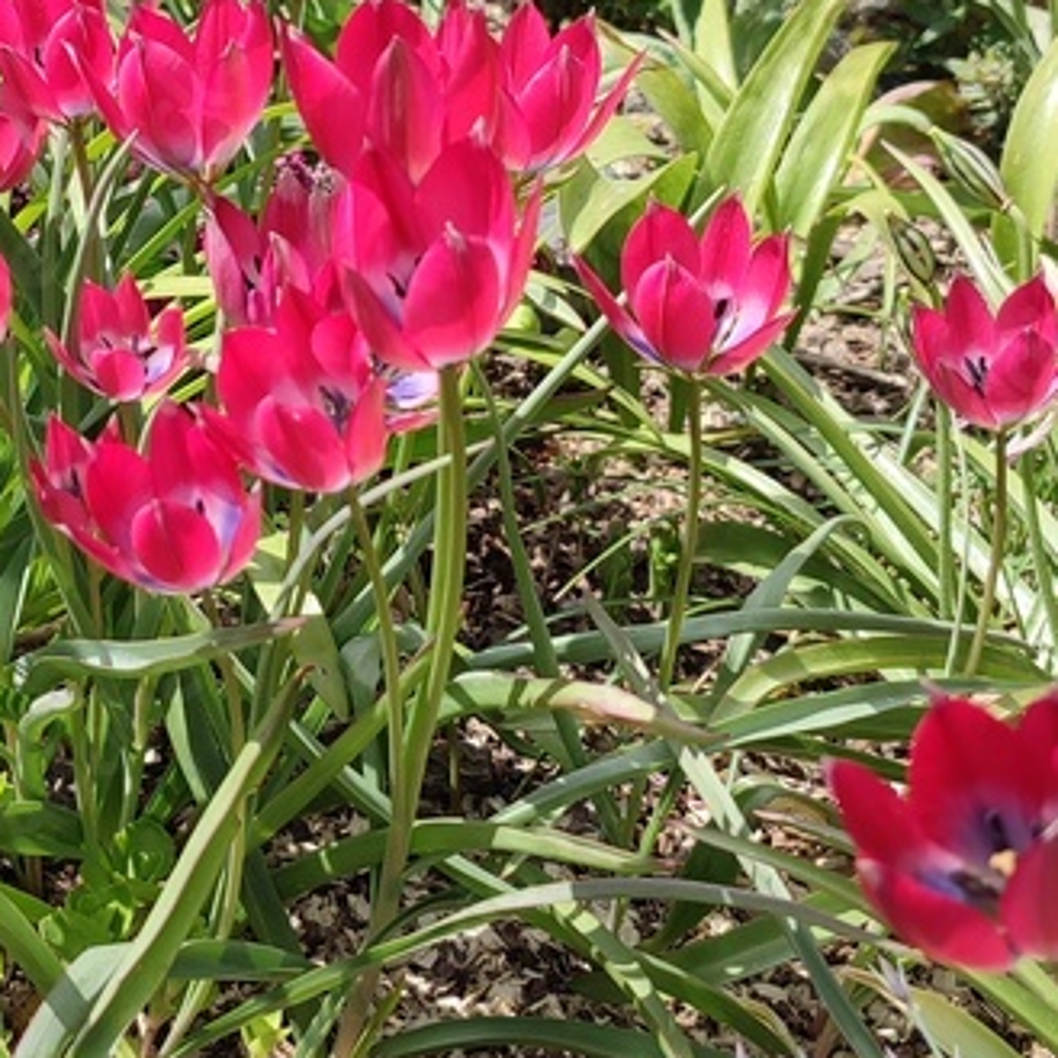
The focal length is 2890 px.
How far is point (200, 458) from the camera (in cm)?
68.7
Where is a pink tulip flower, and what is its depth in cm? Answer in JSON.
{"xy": [432, 255], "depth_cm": 64.0}
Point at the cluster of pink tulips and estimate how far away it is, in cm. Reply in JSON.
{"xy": [91, 65], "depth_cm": 77.8}
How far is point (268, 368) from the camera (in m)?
0.664
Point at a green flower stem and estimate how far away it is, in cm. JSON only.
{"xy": [426, 670], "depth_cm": 79.4}
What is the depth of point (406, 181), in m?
0.662
